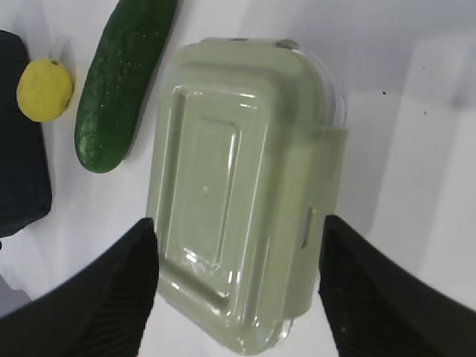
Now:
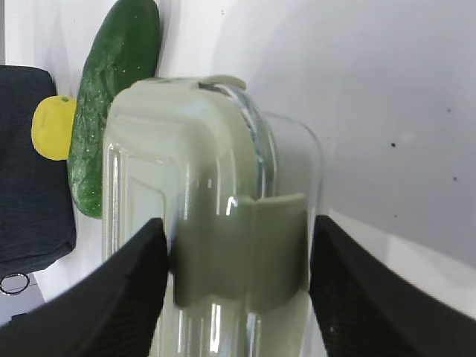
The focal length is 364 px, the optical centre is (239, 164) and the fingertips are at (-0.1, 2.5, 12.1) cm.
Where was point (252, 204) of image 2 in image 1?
[322, 130]
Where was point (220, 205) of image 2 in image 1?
[298, 130]
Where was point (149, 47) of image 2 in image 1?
[166, 16]
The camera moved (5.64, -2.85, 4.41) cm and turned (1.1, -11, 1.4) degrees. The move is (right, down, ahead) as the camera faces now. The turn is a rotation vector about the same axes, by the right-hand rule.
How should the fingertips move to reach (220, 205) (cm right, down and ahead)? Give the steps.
Match in image 1: (298, 130)
Lens distortion: small
Without the rotation = (298, 130) rotated by (-1.1, 11, -1.4) degrees = (372, 133)
Disparity in x = 372 - 220 = 152 px
Pixels from centre = 372 - 239 = 133 px
Depth = (focal length * move right - pixels from centre * move ahead) / disparity = (364 * 5.64 - 133 * 4.41) / 152 = (2052.96 - 586.53) / 152 = 1466.43 / 152 = 9.6 cm
Right of the camera = (x - centre x) * depth / focal length = (220 - 239) * 9.6 / 364 = -0.5 cm
Down from the camera = (y - centre y) * depth / focal length = (205 - 164) * 9.6 / 364 = 1.1 cm
From the fingertips = (right, down, depth) - fingertips = (-0.5, 1.1, 9.6) - (-0.1, 2.5, 12.1) = (-0.4, -1.4, -2.5) cm
Would closing now pinch that exact spot? no
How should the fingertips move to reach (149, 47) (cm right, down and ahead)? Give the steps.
Match in image 1: (166, 16)
Lens distortion: small
Without the rotation = (166, 16) rotated by (-1.1, 11, -1.4) degrees = (234, 28)
Disparity in x = 234 - 149 = 85 px
Pixels from centre = 234 - 239 = -5 px
Depth = (focal length * move right - pixels from centre * move ahead) / disparity = (364 * 5.64 - (-5) * 4.41) / 85 = (2052.96 - (-22.05)) / 85 = 2075.01 / 85 = 24.4 cm
Right of the camera = (x - centre x) * depth / focal length = (149 - 239) * 24.4 / 364 = -6.0 cm
Down from the camera = (y - centre y) * depth / focal length = (47 - 164) * 24.4 / 364 = -7.8 cm
From the fingertips = (right, down, depth) - fingertips = (-6.0, -7.8, 24.4) - (-0.1, 2.5, 12.1) = (-5.9, -10.3, 12.3) cm
Would closing now pinch that exact spot? no
